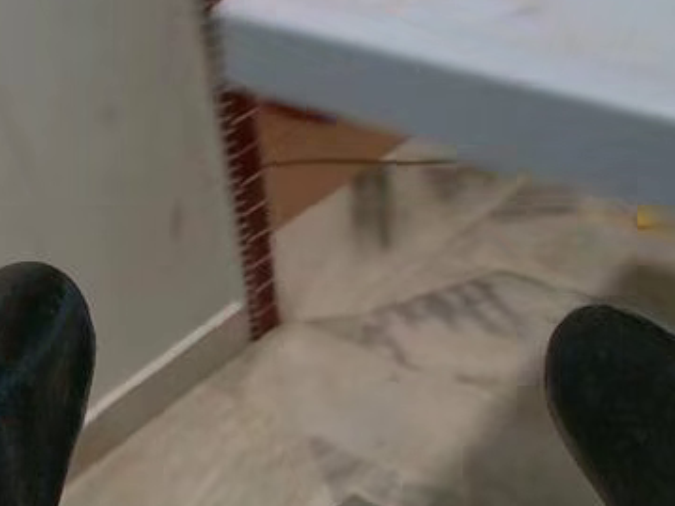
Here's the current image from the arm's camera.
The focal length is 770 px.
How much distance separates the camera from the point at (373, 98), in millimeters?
341 millimeters
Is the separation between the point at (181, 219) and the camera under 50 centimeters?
no
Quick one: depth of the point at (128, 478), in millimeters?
1009 millimeters
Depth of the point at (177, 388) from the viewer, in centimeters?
111.3 centimeters
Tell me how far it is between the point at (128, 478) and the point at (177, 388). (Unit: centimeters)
15.5 centimeters
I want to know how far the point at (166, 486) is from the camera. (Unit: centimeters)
99.5 centimeters
